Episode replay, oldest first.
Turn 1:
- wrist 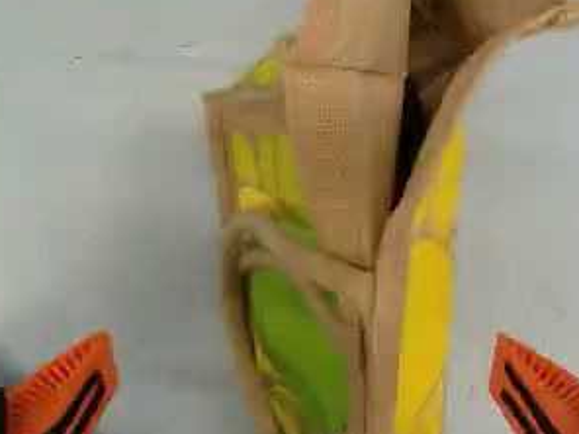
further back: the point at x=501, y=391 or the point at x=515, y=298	the point at x=515, y=298
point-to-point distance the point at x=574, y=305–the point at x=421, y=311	22.7cm
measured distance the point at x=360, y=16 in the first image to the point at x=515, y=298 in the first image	41.9cm
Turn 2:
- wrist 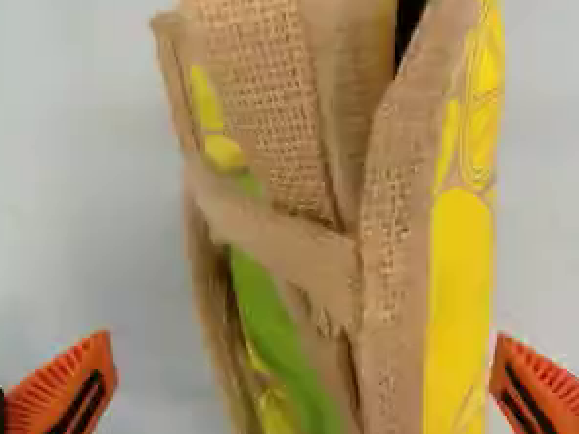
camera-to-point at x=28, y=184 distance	38.4cm
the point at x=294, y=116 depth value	9.5cm
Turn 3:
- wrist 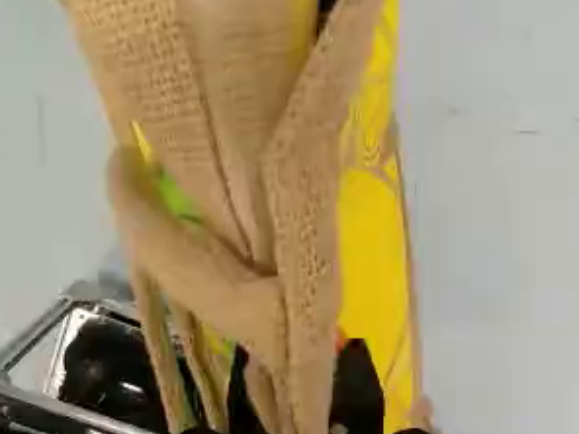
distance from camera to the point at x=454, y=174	73.2cm
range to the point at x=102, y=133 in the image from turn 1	46.2cm
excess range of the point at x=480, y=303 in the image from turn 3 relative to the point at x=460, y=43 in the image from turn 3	10.3cm
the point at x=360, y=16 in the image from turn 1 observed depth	17.2cm
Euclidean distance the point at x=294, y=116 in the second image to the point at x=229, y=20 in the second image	2.1cm
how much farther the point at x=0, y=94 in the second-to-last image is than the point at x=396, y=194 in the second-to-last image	27.5cm
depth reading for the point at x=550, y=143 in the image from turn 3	71.3cm
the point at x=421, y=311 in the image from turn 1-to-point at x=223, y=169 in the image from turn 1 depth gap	7.3cm
